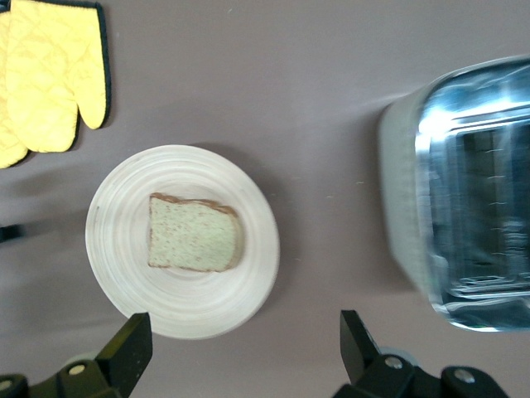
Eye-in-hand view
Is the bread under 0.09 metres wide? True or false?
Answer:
False
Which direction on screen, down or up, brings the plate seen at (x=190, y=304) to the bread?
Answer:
Up
